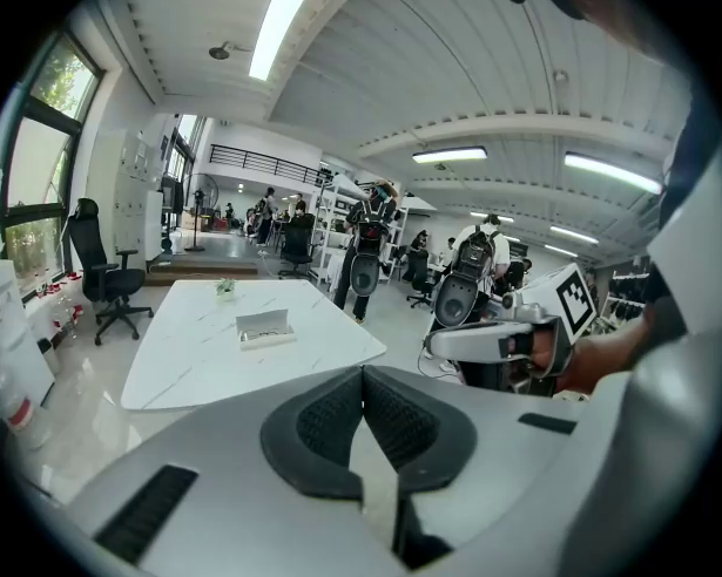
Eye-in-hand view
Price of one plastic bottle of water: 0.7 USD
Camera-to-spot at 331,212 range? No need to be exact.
Looks like 294cm.
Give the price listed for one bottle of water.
0.7 USD
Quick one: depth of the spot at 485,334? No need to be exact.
14cm or so.
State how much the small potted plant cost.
The photo can't tell me what the plant cost.
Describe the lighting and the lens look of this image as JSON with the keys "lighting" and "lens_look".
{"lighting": "bright, from windows and ceiling tube lights", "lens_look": "wide fisheye with dark corners"}
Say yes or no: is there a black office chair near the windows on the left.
Yes, a black office chair stands near the windows on the left.
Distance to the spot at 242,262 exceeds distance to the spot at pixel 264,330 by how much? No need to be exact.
by 224cm
